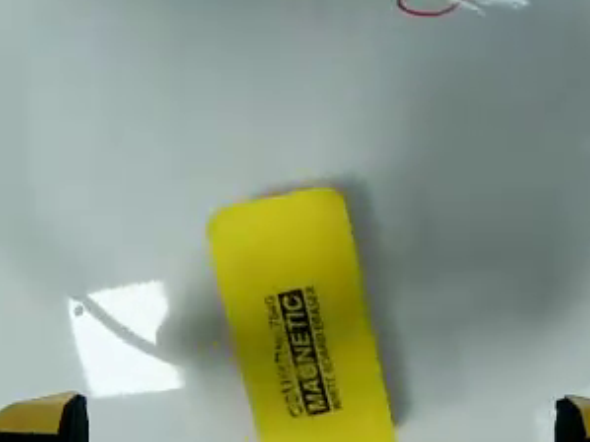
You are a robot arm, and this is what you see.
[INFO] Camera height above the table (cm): 16.6
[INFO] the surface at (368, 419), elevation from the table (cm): 2.6
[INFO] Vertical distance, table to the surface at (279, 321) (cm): 2.6
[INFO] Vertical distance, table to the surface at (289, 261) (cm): 2.6
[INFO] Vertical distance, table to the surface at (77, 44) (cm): 0.0
